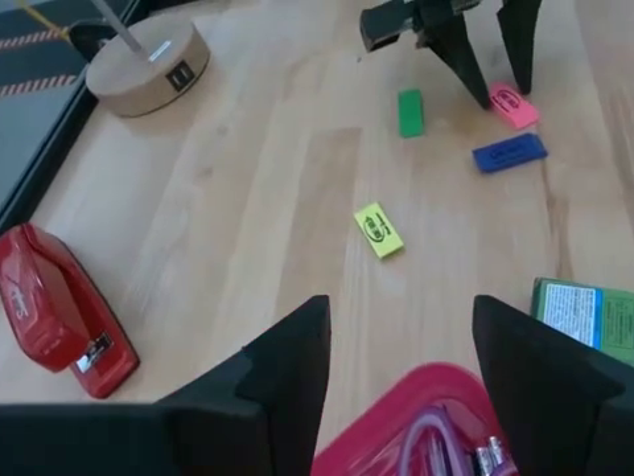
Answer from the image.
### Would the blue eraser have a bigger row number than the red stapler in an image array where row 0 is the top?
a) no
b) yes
a) no

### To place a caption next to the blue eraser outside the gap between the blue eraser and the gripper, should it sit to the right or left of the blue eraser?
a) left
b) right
b) right

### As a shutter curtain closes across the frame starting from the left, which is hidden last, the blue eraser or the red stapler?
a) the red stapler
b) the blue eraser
b) the blue eraser

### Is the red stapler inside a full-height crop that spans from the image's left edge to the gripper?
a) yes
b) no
a) yes

